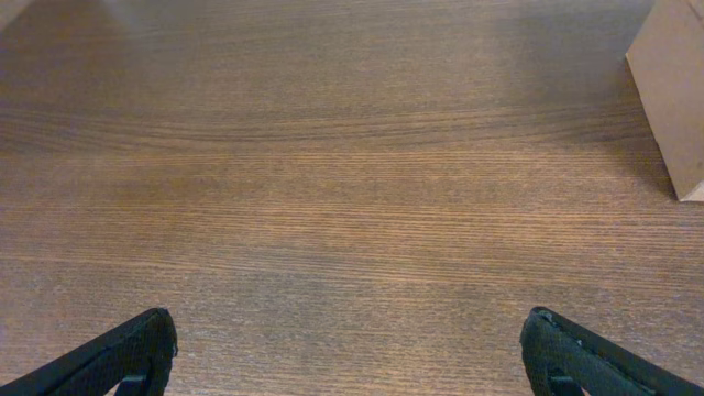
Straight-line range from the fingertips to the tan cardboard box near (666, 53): 26.1 centimetres.
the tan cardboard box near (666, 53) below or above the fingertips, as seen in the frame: Above.
